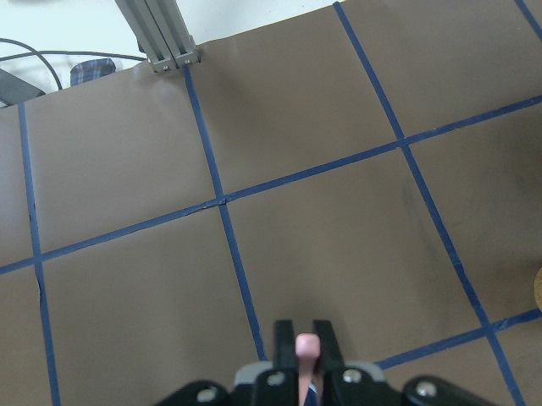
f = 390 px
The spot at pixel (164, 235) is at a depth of 49.1 centimetres.
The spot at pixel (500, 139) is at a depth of 49.0 centimetres.
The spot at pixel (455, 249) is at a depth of 45.6 centimetres.
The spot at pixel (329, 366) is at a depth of 12.3 centimetres.
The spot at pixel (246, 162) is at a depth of 51.1 centimetres.
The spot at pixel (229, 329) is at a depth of 45.1 centimetres.
